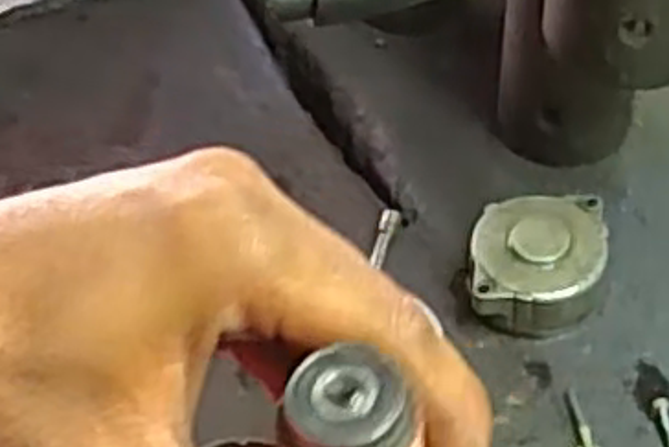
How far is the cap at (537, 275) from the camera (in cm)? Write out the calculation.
Edge pixels: (464, 266), (608, 266)
Actual span ≈ 8.3 cm
Span in the image = 608 - 464 = 144 px
Focal length ≈ 1140 px
Depth = focal length × actual span / span in the image = 1140 × 8.3 / 144 = 65.7 cm
